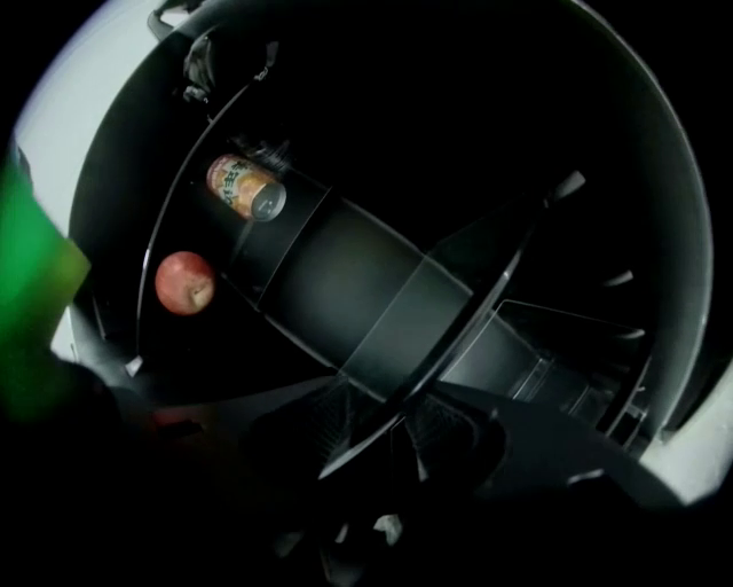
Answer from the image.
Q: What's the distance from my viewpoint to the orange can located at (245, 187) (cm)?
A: 14.4 cm
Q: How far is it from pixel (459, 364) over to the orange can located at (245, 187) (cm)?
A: 41.6 cm
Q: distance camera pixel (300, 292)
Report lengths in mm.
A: 287 mm
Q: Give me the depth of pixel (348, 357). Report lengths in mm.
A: 305 mm
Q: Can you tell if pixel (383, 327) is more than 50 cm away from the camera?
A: No
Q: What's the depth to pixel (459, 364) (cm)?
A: 29.1 cm
